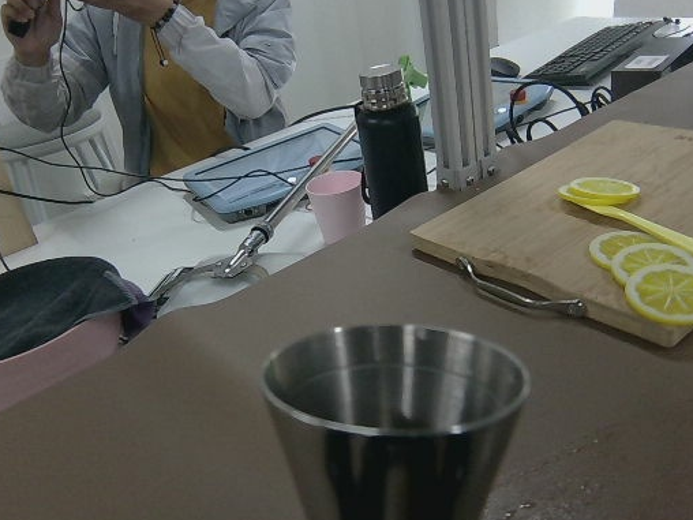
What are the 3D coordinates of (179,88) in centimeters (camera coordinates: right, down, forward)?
(-35.3, -36.4, 133.1)

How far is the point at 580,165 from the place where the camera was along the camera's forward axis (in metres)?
0.633

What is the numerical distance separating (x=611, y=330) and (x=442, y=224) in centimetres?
18.4

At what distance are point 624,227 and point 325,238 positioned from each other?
0.398 meters

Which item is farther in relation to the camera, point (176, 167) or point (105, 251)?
point (176, 167)

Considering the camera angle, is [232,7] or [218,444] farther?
[232,7]

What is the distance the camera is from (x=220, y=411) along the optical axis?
425 mm

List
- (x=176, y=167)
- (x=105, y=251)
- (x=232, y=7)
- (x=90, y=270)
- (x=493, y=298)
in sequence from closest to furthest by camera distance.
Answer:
(x=493, y=298), (x=90, y=270), (x=105, y=251), (x=232, y=7), (x=176, y=167)

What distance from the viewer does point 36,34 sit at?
3.315ft

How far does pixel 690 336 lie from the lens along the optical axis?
1.358ft

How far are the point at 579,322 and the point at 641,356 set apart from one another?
50mm

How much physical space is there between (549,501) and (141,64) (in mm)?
1258

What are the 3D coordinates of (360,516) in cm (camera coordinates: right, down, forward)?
(0.2, 4.1, 10.1)

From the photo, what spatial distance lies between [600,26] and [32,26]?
1393mm

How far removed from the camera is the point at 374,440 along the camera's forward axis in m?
0.092

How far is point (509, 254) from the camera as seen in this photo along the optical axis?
50.5cm

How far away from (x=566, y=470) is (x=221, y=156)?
98.3 cm

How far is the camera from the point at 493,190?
0.614 m

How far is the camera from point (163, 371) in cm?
47.1

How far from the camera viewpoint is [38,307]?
65.7 centimetres

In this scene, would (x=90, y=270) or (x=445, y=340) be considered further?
(x=90, y=270)

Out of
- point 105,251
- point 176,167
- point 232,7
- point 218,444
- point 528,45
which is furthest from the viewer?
point 528,45

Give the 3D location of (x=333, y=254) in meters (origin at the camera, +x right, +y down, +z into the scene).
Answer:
(-0.012, -0.005, 0.590)
